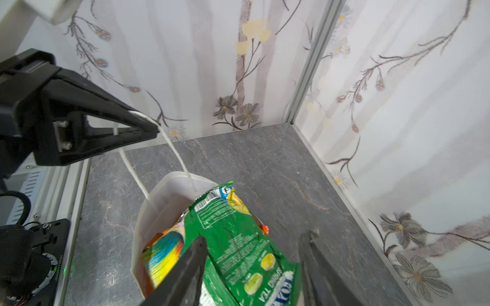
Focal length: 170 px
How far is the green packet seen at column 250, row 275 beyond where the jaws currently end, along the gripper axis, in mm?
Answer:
To be level with the green packet seen at column 250, row 275, the gripper must still advance 28 millimeters.
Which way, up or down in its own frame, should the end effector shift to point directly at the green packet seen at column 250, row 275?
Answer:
In the tool frame, pointing straight at the green packet seen at column 250, row 275 requires the gripper to move down.
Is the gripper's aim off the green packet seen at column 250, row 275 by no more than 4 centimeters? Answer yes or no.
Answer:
no
